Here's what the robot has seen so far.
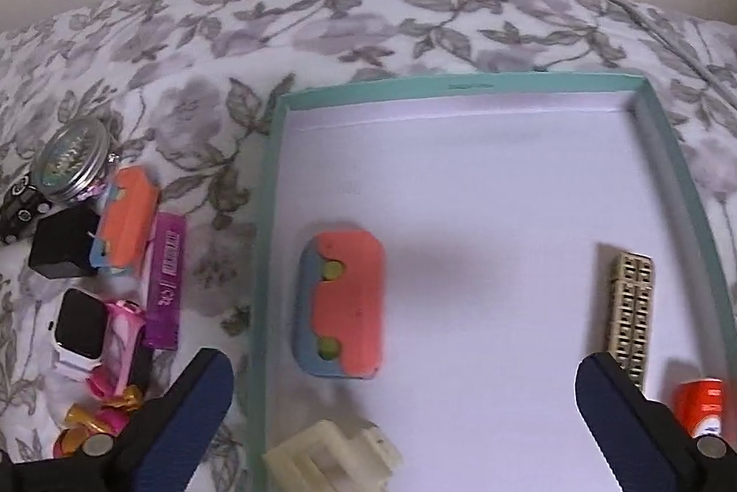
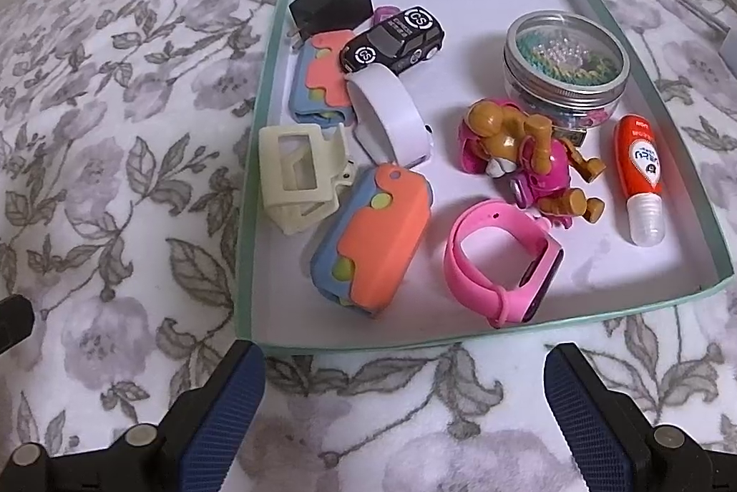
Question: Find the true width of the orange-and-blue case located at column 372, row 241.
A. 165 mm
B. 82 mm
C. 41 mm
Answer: C

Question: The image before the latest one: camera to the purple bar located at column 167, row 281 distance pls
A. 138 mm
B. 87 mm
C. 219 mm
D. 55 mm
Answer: C

